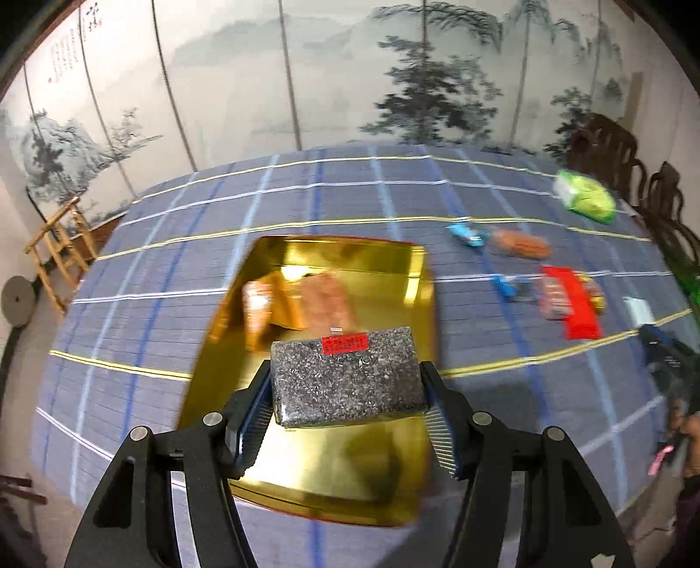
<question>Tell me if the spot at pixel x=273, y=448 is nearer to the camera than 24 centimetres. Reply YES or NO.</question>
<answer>YES</answer>
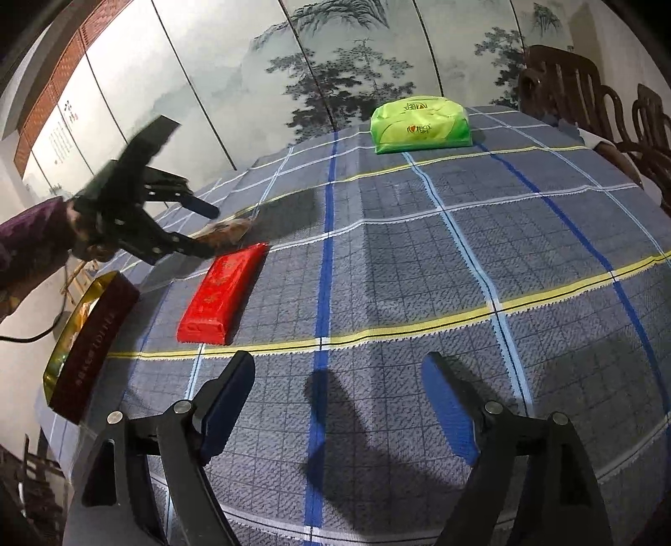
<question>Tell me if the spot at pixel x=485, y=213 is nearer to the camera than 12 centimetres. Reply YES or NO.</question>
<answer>NO</answer>
